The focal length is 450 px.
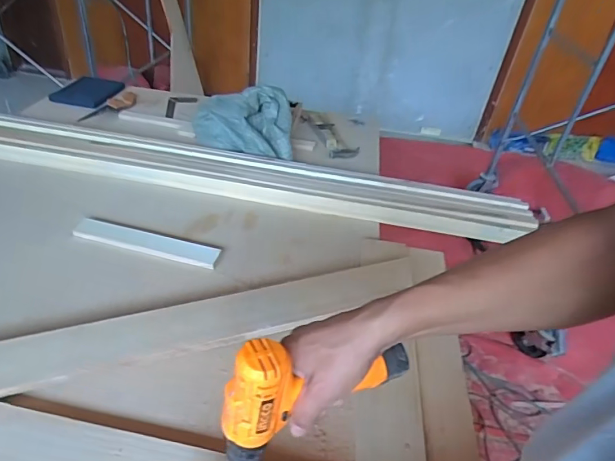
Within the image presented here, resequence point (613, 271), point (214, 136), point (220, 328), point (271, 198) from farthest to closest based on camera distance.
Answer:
point (214, 136) → point (271, 198) → point (220, 328) → point (613, 271)

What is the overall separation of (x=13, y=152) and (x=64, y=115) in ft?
0.80

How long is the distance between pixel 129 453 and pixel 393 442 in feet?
1.28

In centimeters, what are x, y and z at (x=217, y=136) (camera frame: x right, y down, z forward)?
(-26.6, -27.7, 128.8)

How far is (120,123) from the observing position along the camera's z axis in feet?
4.47

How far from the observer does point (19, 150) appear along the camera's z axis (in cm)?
115.6

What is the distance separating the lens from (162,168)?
115.7 centimetres

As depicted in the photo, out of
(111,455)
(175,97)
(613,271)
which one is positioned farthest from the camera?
(175,97)

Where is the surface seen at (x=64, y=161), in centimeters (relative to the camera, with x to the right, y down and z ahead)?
(-65.6, -18.7, 115.0)

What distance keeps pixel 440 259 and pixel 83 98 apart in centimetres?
124.5

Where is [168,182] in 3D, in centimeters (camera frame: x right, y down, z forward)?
(-36.9, -12.8, 115.6)

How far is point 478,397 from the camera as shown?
169.3 cm

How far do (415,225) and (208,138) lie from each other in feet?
2.08

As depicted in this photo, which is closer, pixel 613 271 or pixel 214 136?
pixel 613 271

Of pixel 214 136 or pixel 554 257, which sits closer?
pixel 554 257

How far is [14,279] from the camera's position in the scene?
861 mm

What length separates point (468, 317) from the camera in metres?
0.44

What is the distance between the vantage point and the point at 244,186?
1.14 m

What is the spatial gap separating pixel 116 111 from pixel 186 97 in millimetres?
270

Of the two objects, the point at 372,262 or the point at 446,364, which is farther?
the point at 372,262

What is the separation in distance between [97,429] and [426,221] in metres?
0.85

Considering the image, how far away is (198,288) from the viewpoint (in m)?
0.92

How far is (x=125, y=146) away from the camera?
1227 mm
